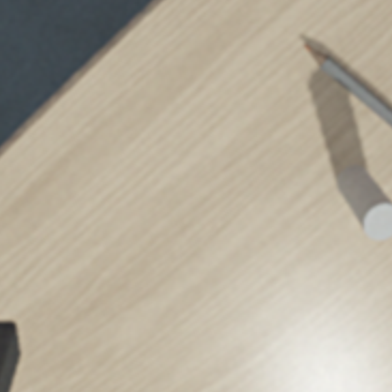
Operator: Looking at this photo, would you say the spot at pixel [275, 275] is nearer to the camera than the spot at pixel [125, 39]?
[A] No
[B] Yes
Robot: A
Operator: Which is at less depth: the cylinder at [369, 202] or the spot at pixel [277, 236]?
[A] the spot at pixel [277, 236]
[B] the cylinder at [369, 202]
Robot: B
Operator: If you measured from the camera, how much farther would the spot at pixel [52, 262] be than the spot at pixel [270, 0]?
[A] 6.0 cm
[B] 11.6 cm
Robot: A
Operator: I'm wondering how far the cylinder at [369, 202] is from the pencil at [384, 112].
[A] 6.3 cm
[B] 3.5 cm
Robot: A
